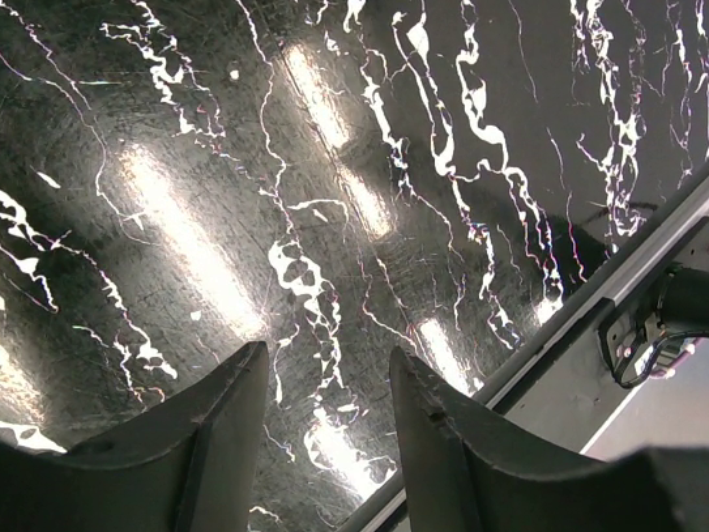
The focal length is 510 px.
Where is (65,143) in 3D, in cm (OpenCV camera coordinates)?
(-12.9, -5.5, 22.3)

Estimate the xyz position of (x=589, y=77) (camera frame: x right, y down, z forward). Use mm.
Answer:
(183, -146, 408)

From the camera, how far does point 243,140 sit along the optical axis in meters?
0.267

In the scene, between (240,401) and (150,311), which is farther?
(150,311)

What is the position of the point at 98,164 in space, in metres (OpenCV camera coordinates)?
(-0.118, -0.047, 0.232)

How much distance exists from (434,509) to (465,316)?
0.300m

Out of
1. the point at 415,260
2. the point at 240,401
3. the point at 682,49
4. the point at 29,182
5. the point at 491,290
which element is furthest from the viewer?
the point at 682,49

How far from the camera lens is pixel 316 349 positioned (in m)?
0.316

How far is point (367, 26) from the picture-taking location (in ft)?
0.967

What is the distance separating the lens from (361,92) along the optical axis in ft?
0.986

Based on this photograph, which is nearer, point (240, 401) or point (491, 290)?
point (240, 401)

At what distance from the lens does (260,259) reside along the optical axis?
0.284m

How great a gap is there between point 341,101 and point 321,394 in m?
0.179

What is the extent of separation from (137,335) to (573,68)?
36.2 cm

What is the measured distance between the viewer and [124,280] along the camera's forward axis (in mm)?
247

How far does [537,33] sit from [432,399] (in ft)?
1.139

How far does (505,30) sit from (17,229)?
1.041 feet

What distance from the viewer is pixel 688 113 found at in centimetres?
49.7

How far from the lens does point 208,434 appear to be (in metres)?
0.082

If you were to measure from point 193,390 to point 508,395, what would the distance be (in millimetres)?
385

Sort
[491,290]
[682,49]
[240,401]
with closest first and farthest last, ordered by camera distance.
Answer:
[240,401] → [491,290] → [682,49]

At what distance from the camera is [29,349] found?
228mm
